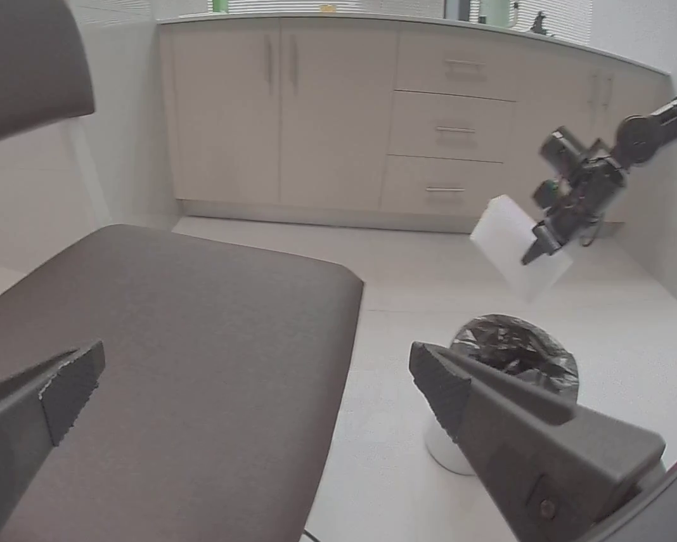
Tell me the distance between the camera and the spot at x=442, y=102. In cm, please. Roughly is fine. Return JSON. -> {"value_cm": 100}
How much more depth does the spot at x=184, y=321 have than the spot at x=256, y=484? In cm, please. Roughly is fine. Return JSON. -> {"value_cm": 9}
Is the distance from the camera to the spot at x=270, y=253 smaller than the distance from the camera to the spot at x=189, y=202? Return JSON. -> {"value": true}
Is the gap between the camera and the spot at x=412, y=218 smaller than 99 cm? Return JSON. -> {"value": false}
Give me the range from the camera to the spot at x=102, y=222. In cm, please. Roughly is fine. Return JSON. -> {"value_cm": 39}
